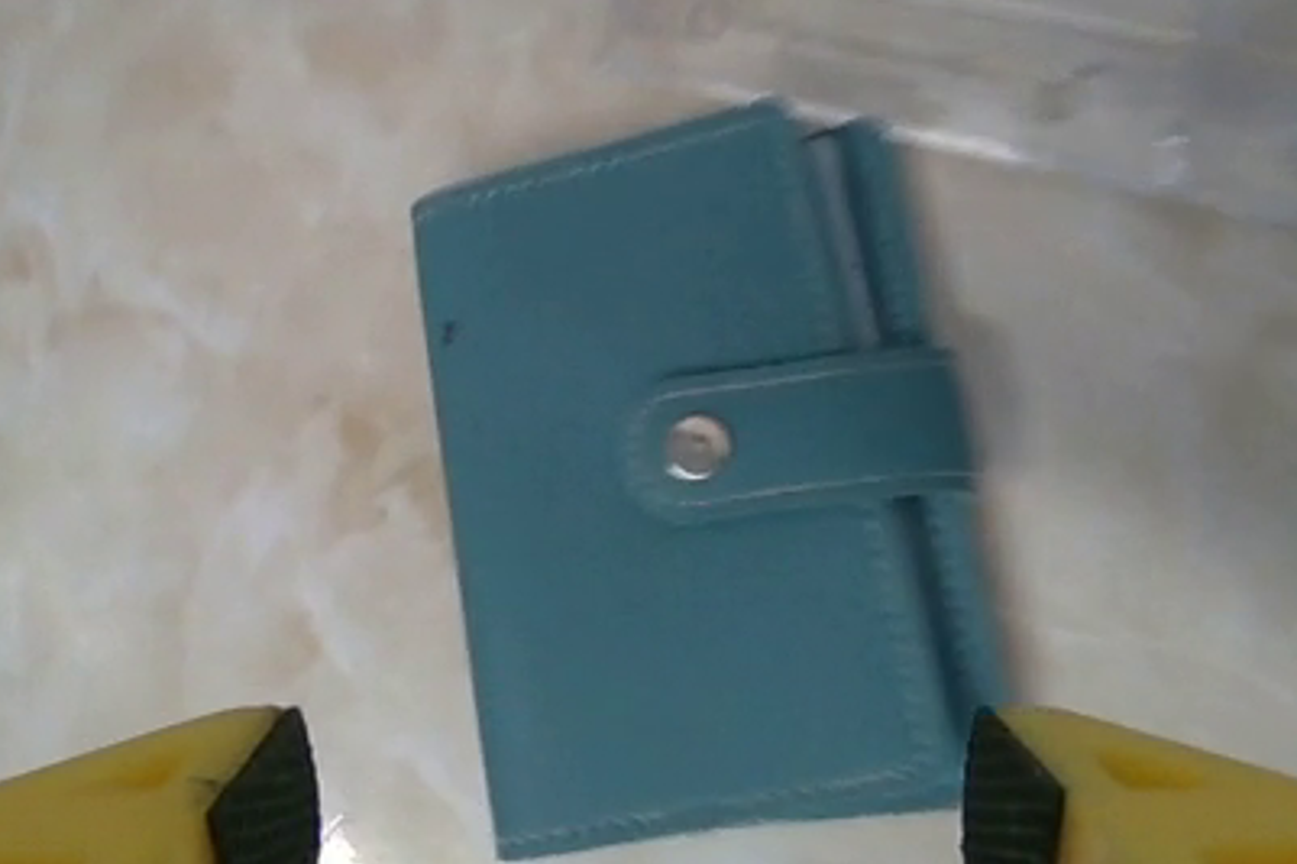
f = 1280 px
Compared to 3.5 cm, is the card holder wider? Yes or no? yes
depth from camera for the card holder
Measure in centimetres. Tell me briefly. 18.5 cm.
